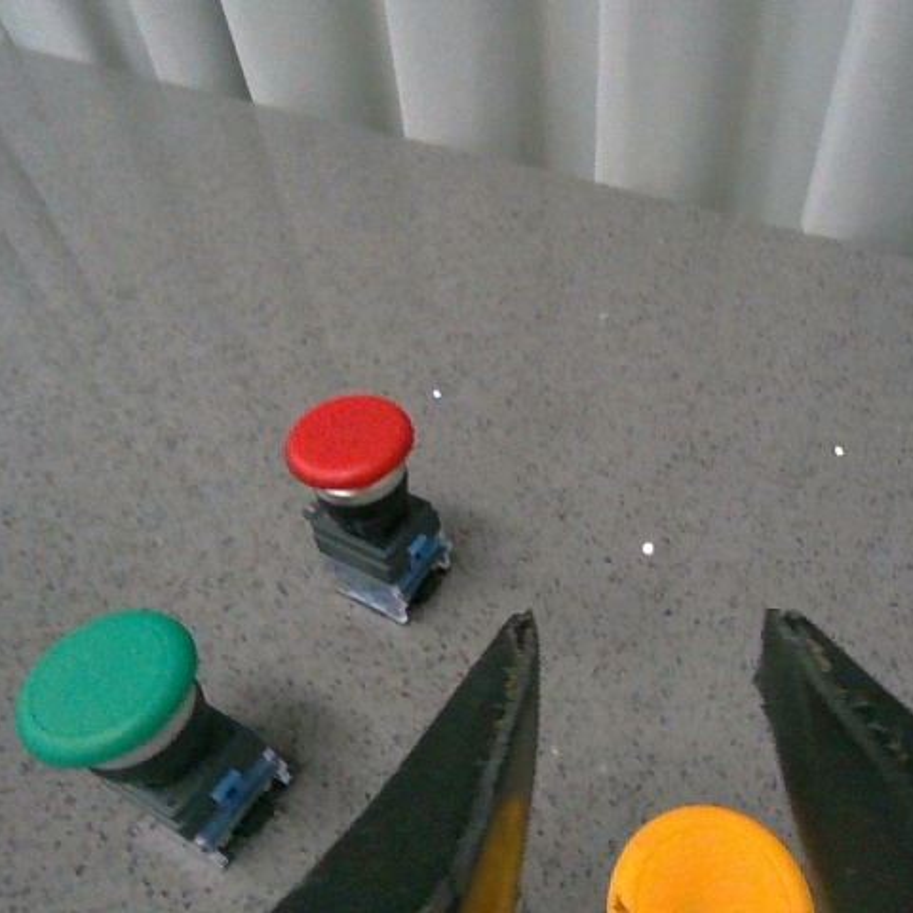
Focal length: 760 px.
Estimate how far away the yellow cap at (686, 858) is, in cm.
14.3
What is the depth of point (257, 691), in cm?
25.0
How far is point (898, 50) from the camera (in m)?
0.382
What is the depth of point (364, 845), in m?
0.061
